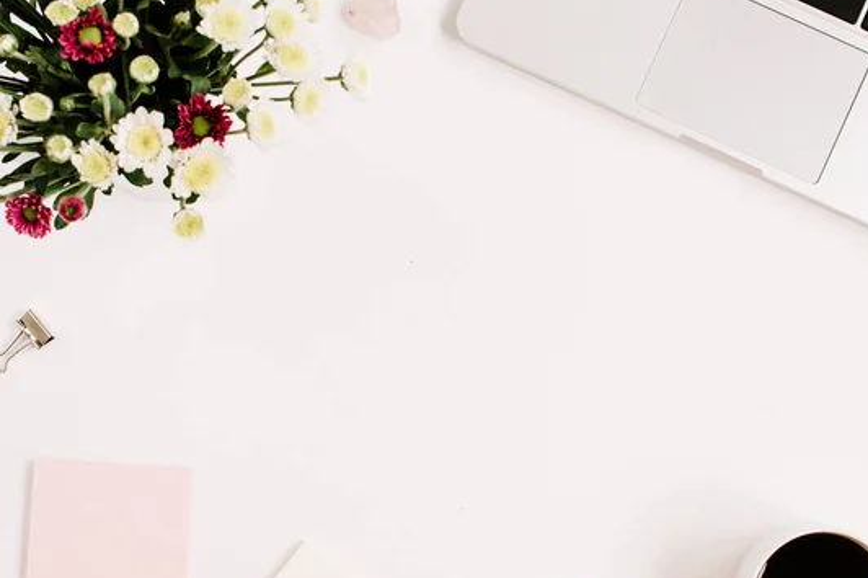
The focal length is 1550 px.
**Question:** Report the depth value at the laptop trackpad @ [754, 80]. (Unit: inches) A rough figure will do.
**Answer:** The depth is 33 inches.

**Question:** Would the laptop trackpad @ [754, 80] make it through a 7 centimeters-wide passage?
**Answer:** No

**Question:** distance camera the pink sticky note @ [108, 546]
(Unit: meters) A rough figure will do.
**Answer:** 0.84 meters, roughly.

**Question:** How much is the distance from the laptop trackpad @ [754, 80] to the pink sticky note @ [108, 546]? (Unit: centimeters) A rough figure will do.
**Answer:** ~43 centimeters

